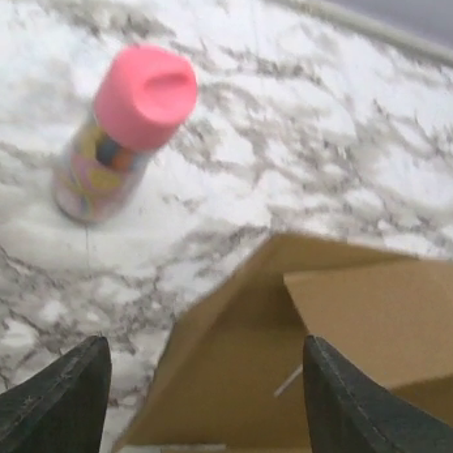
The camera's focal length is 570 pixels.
Q1. How wide does the hand have to open to take the pink cap? [cm] Number only.
A1. 4.0

